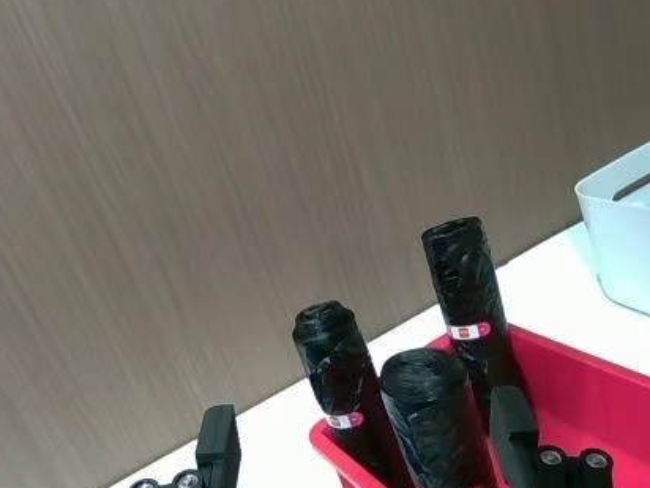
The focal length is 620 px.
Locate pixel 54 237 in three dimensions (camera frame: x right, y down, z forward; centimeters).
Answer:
(-21.4, -0.5, 49.6)

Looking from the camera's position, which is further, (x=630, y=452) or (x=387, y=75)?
(x=387, y=75)

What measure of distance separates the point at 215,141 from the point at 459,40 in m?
0.269

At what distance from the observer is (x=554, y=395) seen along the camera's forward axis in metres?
0.454

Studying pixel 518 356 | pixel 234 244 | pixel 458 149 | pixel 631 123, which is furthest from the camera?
pixel 631 123

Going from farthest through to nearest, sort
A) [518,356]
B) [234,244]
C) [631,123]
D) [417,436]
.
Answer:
1. [631,123]
2. [234,244]
3. [518,356]
4. [417,436]

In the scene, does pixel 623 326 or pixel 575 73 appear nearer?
pixel 623 326

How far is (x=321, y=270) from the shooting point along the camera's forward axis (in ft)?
1.978

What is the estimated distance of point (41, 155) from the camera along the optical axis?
18.96 inches

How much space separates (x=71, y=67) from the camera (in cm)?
47.8

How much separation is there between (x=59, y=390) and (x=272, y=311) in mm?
191

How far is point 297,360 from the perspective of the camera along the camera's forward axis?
24.08 inches

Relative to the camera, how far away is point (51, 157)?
1.589ft

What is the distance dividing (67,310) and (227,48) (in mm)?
254

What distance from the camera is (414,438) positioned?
0.306 m

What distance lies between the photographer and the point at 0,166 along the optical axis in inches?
18.55

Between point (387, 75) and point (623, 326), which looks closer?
point (623, 326)

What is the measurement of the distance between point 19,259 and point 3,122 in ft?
0.347

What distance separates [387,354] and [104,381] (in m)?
0.262

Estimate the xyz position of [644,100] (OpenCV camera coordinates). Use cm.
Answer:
(38.6, -17.4, 73.2)

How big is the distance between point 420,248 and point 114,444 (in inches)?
13.46

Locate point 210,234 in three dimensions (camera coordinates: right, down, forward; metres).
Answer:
(-0.100, -0.009, 0.549)

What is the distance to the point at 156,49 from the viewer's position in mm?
500
